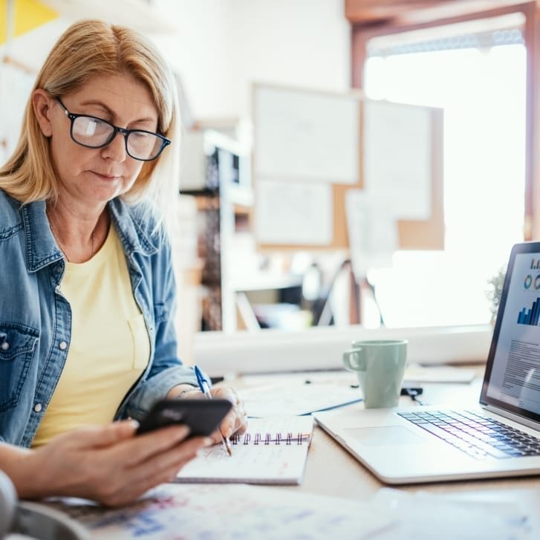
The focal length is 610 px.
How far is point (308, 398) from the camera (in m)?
1.023
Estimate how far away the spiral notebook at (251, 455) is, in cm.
69.2
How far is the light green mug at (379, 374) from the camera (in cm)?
92.0
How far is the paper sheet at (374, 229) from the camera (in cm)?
257.8
